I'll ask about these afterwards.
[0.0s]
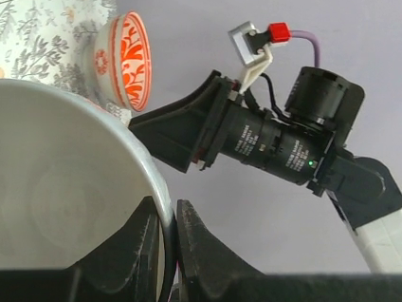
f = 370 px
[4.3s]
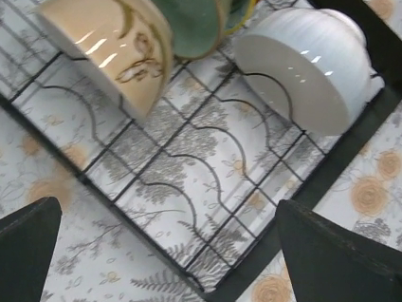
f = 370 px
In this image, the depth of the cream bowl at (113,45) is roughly 9.4 inches.
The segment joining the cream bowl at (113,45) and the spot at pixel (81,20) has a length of 1.0 inches.
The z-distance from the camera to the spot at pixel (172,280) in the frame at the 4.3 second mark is 13.9 inches.
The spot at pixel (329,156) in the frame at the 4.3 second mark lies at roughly 14.1 inches from the camera.
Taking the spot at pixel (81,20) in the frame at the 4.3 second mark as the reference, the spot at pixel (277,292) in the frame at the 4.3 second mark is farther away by 5.5 inches.
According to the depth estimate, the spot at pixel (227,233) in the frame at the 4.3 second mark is 14.5 inches from the camera.
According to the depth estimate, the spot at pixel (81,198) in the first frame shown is 6.8 inches from the camera.
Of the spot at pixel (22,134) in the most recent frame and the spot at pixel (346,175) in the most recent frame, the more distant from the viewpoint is the spot at pixel (346,175) in the most recent frame.
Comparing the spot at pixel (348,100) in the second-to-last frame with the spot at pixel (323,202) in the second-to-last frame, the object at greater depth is the spot at pixel (323,202) in the second-to-last frame.
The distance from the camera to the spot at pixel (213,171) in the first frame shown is 26.7 inches.
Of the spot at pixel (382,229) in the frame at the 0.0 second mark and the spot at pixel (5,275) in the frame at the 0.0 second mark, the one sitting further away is the spot at pixel (382,229) in the frame at the 0.0 second mark.
